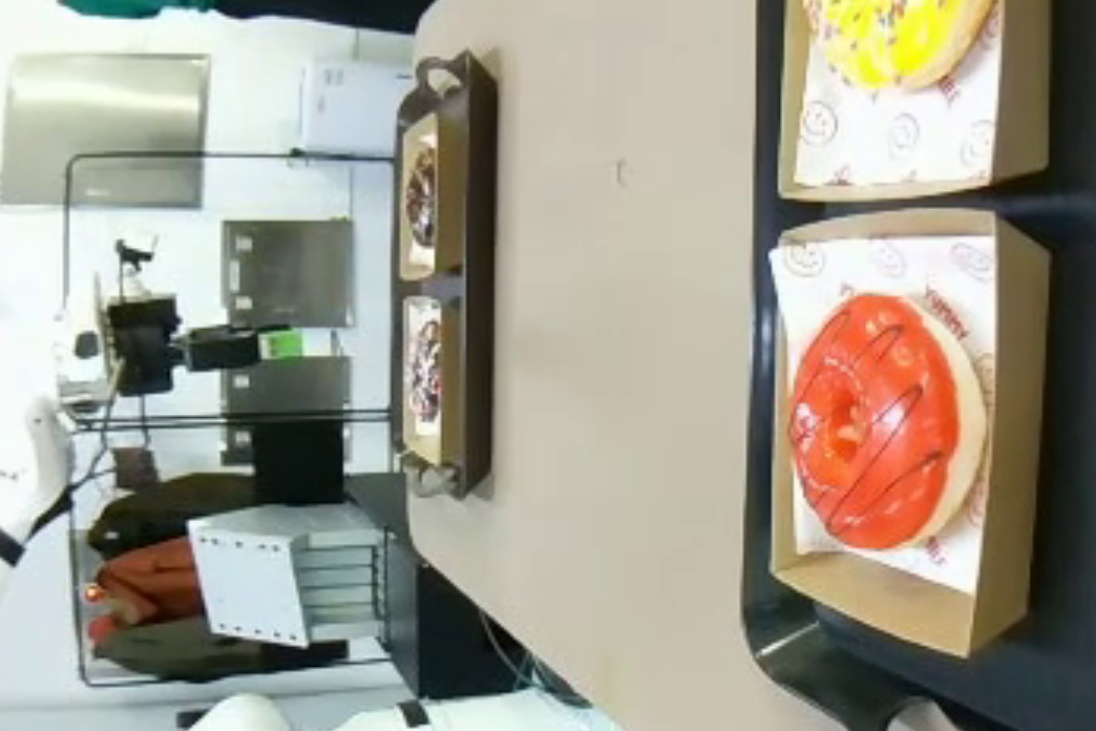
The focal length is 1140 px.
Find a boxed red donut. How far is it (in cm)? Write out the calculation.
Pixel: (911, 313)
Edge pixels: (910, 212), (910, 641)
Size in pixels = 641 - 212 = 429 px
Actual size ≈ 15.2 cm
Distance = focal length * actual size / size in pixels = 1140 * 15.2 / 429 = 40.4 cm
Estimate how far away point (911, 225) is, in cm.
38.9
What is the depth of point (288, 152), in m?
4.294
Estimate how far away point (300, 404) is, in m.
4.435
